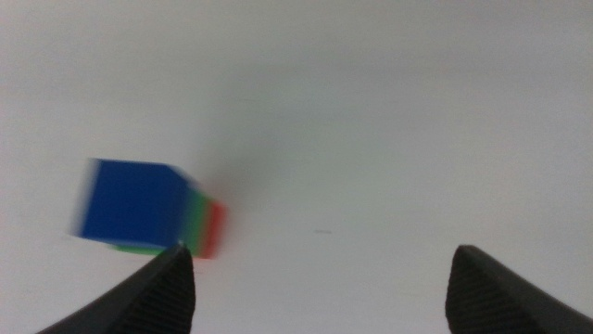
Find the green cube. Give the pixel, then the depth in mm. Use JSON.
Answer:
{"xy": [197, 221], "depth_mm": 335}

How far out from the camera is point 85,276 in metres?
0.383

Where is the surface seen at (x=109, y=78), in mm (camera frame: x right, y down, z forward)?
(-190, -96, 444)

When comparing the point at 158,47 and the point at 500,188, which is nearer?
the point at 500,188

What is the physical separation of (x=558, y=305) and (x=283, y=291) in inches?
12.05

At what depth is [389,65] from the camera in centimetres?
43.9

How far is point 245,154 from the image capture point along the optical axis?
1.359 ft

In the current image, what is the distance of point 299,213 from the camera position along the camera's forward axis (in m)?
0.394

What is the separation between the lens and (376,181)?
1.317 ft

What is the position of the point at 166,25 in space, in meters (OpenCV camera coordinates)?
(-0.136, -0.157, 0.460)

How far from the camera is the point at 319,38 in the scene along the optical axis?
0.451 meters

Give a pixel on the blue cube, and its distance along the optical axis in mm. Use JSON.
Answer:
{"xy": [130, 204], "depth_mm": 263}

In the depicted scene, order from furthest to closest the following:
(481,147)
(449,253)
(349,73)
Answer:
(349,73) > (481,147) > (449,253)

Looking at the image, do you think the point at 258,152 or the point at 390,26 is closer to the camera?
the point at 258,152

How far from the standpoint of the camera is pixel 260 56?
44.7 cm

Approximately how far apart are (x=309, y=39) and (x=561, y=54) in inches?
10.41

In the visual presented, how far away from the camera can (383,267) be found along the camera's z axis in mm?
377

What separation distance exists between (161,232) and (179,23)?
28.4 centimetres

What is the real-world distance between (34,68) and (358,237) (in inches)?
15.03
